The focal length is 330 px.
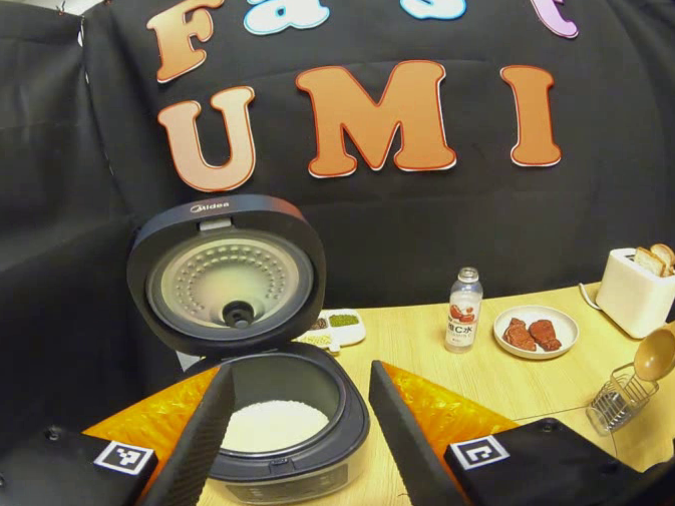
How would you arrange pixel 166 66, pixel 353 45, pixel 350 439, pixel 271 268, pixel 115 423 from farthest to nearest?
pixel 166 66 > pixel 353 45 > pixel 271 268 > pixel 350 439 > pixel 115 423

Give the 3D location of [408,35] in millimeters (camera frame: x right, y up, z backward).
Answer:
(192, 562, -572)

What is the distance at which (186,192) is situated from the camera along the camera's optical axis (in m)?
0.897

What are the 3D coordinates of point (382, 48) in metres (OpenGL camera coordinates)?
(0.127, 0.530, -0.599)

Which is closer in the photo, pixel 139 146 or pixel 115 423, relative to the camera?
pixel 115 423

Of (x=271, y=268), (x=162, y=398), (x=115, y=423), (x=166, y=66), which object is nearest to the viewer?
(x=115, y=423)

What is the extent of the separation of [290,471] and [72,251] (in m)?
0.836

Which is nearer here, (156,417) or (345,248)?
(156,417)

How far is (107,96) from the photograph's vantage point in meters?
0.739

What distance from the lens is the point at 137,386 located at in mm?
855

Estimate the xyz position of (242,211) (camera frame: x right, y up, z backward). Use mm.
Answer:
(-87, 43, -283)

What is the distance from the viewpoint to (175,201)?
3.035ft

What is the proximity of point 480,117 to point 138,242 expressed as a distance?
0.706 m

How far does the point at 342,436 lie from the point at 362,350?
1.290 ft

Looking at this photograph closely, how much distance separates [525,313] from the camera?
26.31 inches

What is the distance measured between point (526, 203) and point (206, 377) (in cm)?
74.5

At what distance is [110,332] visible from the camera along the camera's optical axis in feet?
2.553

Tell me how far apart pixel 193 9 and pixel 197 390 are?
1.067 meters

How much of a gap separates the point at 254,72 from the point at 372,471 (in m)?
0.959

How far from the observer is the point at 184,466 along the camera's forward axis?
67 mm

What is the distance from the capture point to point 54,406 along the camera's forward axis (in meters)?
0.496

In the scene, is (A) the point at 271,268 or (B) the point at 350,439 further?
(A) the point at 271,268

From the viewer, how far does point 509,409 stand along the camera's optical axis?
41.2cm
